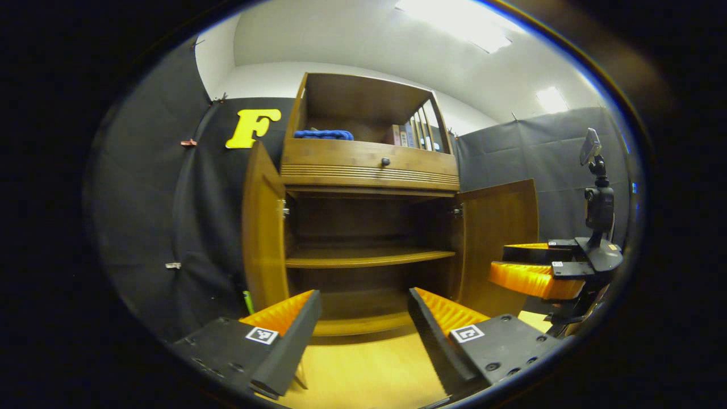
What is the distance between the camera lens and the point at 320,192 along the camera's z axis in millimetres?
489

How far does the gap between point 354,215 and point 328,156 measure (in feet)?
1.439

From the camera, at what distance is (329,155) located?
48.1 cm

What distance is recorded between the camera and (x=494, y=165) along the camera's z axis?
1.100 metres

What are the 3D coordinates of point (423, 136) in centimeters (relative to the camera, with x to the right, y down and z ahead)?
(31.3, -40.3, 82.7)

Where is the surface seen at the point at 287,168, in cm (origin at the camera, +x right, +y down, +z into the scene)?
(-19.8, -11.3, 44.7)

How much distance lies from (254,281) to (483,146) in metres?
1.661

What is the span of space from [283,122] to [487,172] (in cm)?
148.4

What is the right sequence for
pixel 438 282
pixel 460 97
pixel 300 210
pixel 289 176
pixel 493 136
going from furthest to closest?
pixel 460 97 > pixel 493 136 > pixel 300 210 > pixel 438 282 > pixel 289 176

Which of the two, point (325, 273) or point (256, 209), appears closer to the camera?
point (256, 209)

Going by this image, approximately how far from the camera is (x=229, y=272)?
2.237 feet

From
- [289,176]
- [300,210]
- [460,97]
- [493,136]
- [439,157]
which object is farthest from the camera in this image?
[460,97]

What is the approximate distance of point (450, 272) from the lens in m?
0.573

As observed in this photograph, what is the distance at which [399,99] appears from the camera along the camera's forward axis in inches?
29.80

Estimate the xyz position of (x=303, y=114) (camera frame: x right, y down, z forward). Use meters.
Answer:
(-0.259, -0.463, 0.685)

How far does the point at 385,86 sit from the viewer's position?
66.7 centimetres

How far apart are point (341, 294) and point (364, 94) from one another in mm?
1128

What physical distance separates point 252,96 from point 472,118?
2458 millimetres

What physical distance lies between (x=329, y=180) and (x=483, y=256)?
51.1 cm

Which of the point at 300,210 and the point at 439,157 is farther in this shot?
the point at 300,210

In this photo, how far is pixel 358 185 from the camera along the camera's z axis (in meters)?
0.487

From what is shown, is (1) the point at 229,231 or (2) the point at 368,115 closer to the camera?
(1) the point at 229,231

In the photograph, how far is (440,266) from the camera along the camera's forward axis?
0.636 meters
